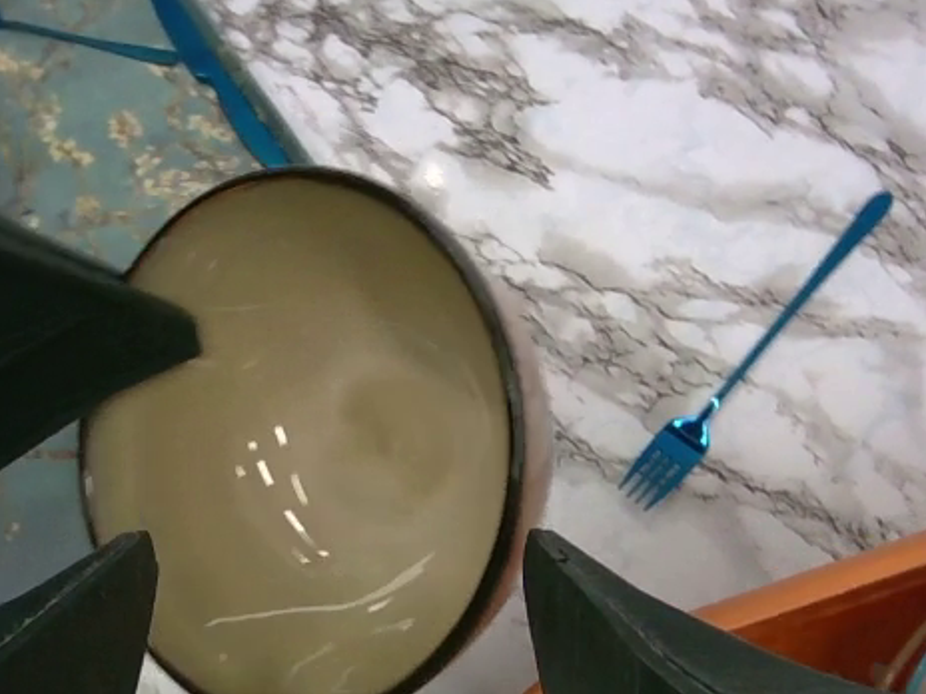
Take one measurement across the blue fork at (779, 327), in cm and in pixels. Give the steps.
Real size ≈ 20.8 cm
Edge pixels: (634, 499), (891, 196)
Size in the image = sqrt((891 - 634)^2 + (499 - 196)^2) = 397 px
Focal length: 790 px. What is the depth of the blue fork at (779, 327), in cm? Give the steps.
Distance = focal length * real size / size in the image = 790 * 20.8 / 397 = 41.4 cm
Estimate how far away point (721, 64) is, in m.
0.441
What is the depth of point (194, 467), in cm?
22.9
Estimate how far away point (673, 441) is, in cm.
38.8
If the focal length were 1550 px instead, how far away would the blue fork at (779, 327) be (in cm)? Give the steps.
Distance = focal length * real size / size in the image = 1550 * 20.8 / 397 = 81.2 cm
